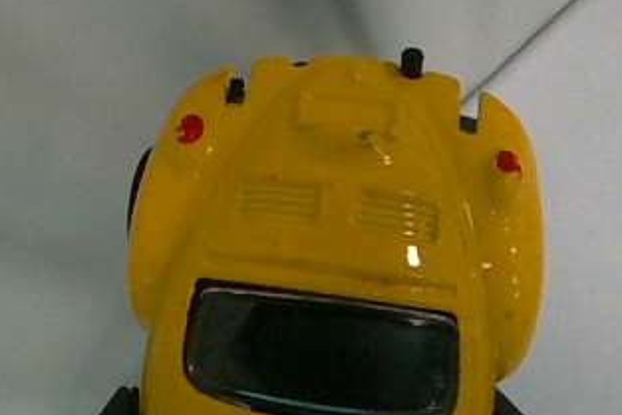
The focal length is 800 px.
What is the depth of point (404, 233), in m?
0.079
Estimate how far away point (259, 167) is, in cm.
8.3
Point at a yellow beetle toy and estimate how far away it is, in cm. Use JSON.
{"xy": [328, 376], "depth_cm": 7.7}
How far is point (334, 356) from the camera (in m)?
0.077
